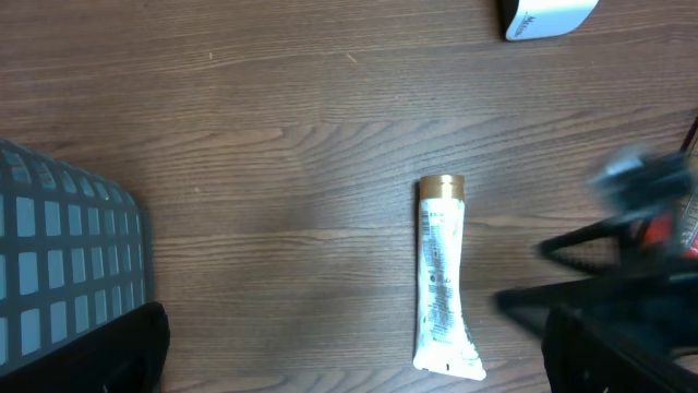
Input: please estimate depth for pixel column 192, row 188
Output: about 42.0 cm
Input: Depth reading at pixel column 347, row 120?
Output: about 42.5 cm
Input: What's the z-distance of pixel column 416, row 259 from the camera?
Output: about 40.9 cm
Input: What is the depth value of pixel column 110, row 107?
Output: about 43.1 cm
